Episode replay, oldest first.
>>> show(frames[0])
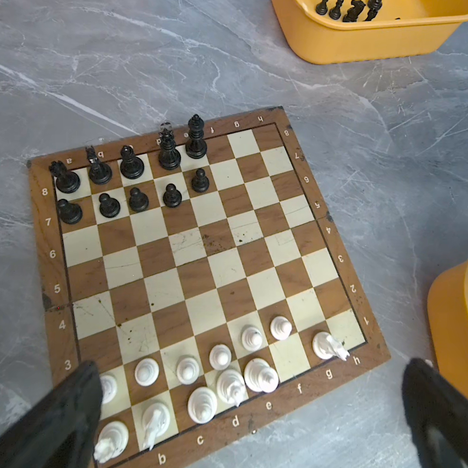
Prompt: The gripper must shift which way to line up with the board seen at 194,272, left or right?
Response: Going by the photo, left.

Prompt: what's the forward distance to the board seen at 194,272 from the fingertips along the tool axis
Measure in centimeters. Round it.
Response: 14 cm.

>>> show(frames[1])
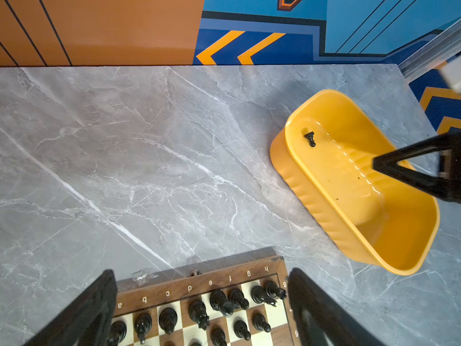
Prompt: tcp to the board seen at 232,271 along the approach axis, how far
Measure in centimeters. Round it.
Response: I'd say 10 cm.

